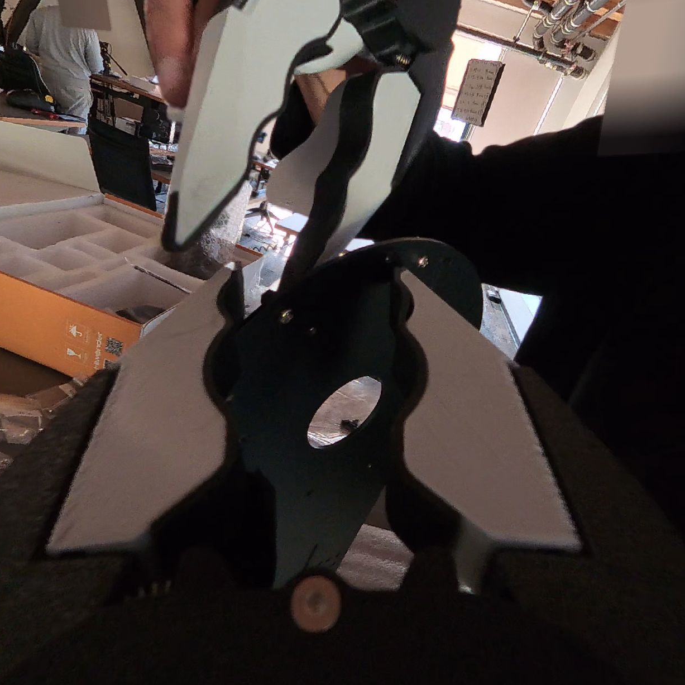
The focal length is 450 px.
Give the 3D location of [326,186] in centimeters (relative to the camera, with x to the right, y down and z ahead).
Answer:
(-0.6, -5.7, 15.7)

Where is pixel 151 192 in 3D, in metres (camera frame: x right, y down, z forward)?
(-0.988, -0.777, 2.223)

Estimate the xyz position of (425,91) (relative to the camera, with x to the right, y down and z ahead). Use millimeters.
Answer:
(32, -100, 173)

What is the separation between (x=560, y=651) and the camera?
0.051 meters

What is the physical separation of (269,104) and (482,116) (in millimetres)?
2695

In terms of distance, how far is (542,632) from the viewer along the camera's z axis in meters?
0.053

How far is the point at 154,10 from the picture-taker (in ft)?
0.443

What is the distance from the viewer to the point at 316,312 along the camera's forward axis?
142 mm

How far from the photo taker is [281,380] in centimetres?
15.2

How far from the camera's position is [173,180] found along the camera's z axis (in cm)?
11.8

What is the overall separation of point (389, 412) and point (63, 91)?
405.6 centimetres

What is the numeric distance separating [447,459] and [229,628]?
4.0 centimetres

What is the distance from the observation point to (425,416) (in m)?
0.083

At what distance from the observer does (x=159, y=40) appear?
5.33 inches

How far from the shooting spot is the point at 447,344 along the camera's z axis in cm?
10.1
